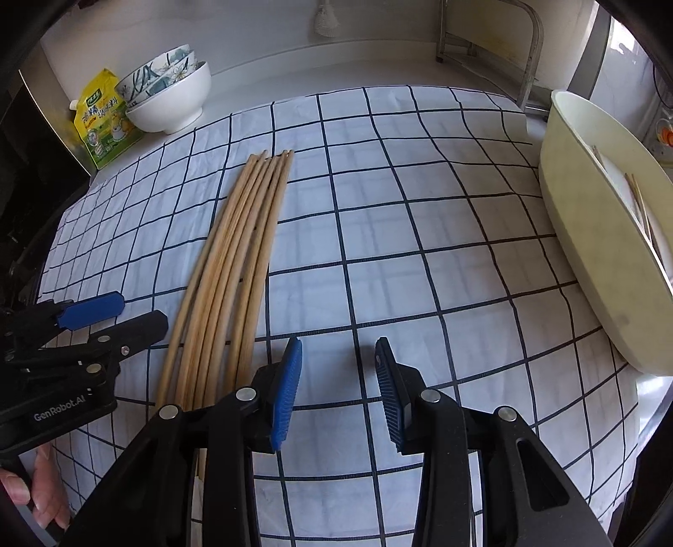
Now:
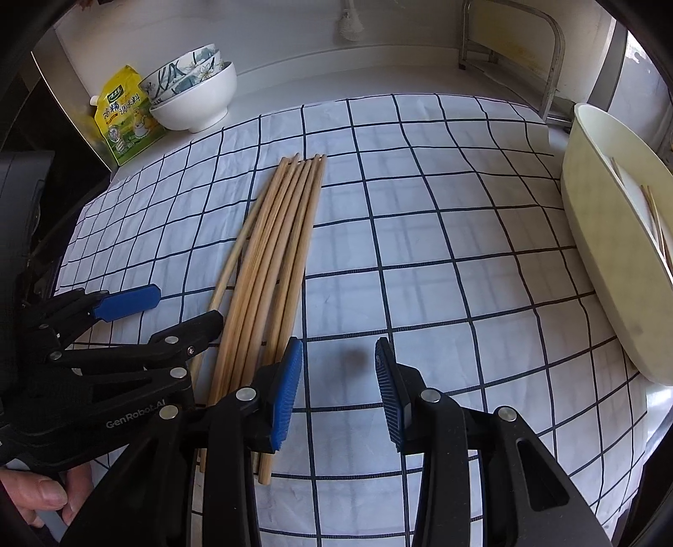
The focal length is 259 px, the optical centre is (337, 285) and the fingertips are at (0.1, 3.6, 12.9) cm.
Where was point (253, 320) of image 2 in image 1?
[217, 320]
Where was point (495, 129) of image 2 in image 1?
[470, 119]
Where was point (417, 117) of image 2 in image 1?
[388, 109]
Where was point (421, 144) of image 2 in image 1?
[392, 136]
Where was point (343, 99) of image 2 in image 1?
[313, 94]
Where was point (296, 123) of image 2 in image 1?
[266, 120]
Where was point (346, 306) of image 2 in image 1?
[309, 302]
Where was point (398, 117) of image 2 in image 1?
[368, 110]
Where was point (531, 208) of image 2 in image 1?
[507, 196]
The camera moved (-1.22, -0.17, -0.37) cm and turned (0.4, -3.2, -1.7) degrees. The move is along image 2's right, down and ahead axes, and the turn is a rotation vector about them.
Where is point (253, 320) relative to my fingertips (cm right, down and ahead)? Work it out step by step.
Match in image 1: (217, 320)
Lens distortion: too large to triangulate
Estimated depth ≈ 14.0 cm
Right of the camera ≈ -4.7 cm
Down from the camera ≈ 2.0 cm
Offset = (right, down, depth) - fingertips = (-4.7, 2.0, 14.0) - (0.1, 3.6, 12.9) = (-4.8, -1.6, 1.1) cm
Between the fingers? maybe
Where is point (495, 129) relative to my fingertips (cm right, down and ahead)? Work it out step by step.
Match in image 1: (470, 119)
Lens distortion: too large to triangulate
Estimated depth ≈ 18.0 cm
Right of the camera ≈ 15.1 cm
Down from the camera ≈ -14.9 cm
Offset = (right, down, depth) - fingertips = (15.1, -14.9, 18.0) - (0.1, 3.6, 12.9) = (15.0, -18.5, 5.1) cm
Between the fingers? no
